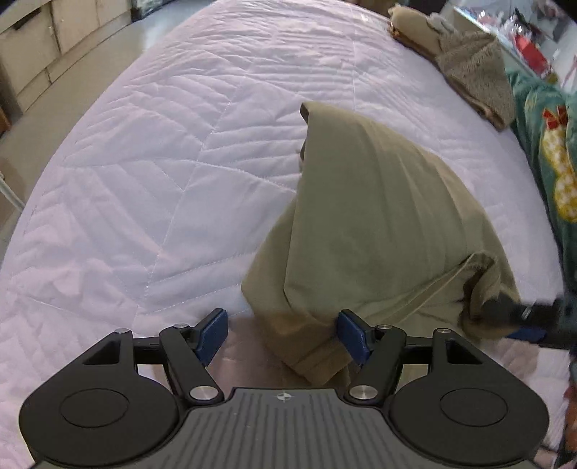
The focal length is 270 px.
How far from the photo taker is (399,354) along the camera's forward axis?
0.267ft

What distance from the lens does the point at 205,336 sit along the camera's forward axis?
0.100m

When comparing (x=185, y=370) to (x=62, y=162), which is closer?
(x=185, y=370)

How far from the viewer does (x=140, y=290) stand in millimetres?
161

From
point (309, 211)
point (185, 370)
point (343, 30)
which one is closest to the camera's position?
point (185, 370)

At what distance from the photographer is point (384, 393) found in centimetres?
6.1

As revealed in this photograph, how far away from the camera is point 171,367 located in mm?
71

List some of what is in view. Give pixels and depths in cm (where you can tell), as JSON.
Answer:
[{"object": "white quilted bed", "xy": [162, 162], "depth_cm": 20.1}, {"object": "green patterned blanket", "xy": [551, 152]}]

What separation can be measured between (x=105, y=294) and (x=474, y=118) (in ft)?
2.030

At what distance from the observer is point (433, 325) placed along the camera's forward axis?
0.187m

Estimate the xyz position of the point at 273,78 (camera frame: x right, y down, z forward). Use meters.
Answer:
(-0.017, -0.198, 0.272)

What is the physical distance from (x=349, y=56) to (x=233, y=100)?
0.777ft

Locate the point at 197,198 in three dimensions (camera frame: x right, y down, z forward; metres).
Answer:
(-0.068, -0.038, 0.194)

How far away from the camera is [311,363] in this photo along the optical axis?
14.9 cm

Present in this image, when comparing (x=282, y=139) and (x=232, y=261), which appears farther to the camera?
(x=282, y=139)

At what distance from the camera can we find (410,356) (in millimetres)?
86

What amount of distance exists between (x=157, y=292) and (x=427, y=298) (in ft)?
0.599

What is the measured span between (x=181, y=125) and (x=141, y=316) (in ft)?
0.558
